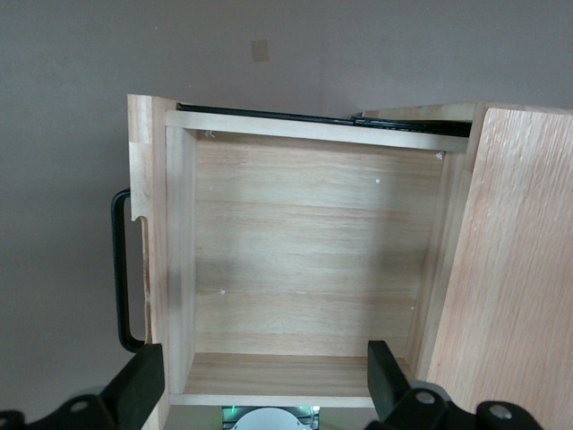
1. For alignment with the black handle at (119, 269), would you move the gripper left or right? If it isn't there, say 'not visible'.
left
